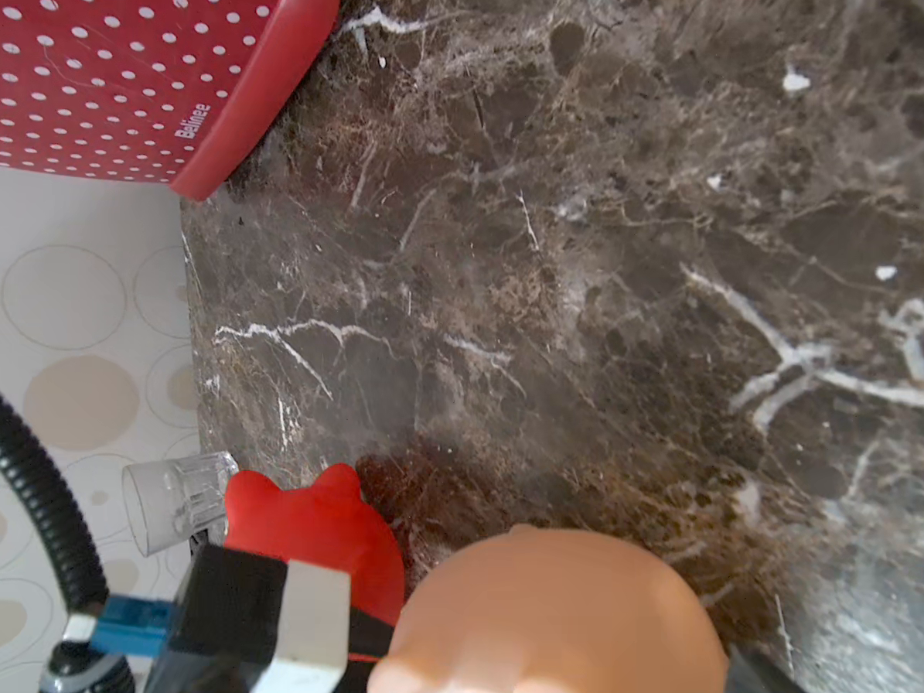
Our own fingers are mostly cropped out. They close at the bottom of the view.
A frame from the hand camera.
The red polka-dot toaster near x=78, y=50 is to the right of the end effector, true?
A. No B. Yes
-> A
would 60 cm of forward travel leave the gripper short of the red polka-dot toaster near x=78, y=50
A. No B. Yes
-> A
